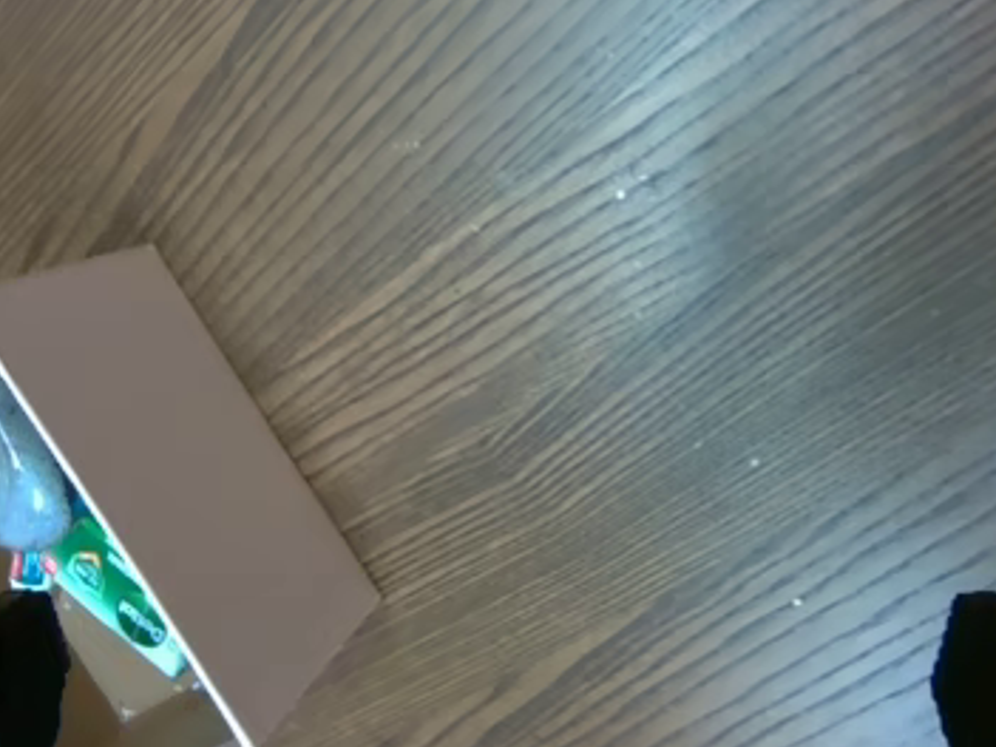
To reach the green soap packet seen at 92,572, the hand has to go left.
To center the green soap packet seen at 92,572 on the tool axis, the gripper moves 181 mm left and 212 mm down.
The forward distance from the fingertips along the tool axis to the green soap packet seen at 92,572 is 258 mm.
